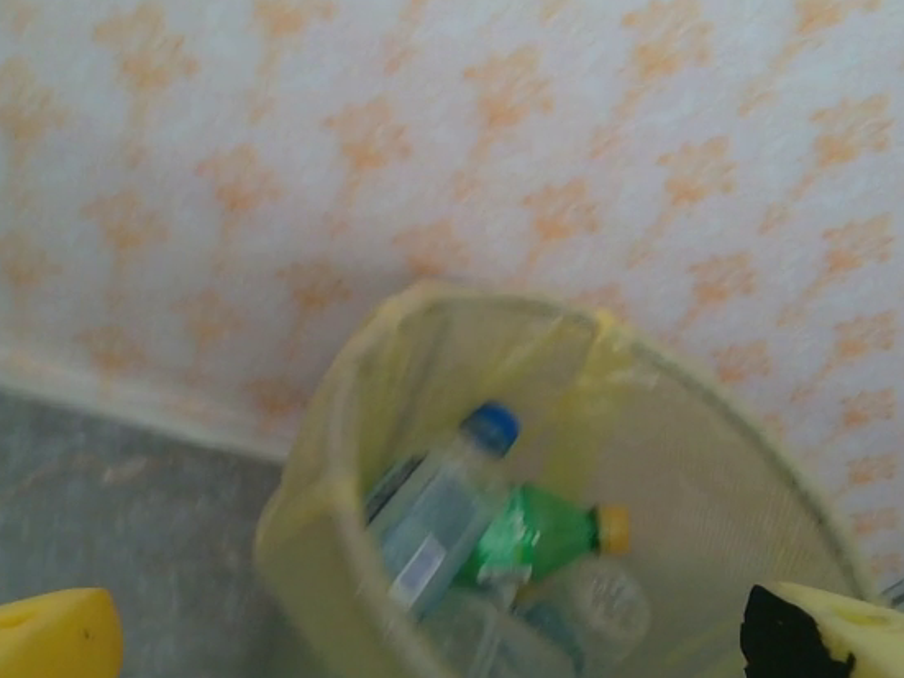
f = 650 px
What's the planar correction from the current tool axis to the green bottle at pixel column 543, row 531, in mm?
Right 72mm; down 180mm

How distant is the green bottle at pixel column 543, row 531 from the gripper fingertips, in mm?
~311mm

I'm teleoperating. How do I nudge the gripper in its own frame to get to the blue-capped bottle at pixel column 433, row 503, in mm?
Right 4mm; down 127mm; forward 199mm

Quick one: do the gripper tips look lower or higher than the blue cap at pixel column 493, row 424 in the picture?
Lower

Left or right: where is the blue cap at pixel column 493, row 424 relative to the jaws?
Right

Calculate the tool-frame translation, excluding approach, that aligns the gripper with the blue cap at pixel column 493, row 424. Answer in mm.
Right 40mm; down 118mm

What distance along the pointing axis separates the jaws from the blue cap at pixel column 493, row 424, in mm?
~266mm

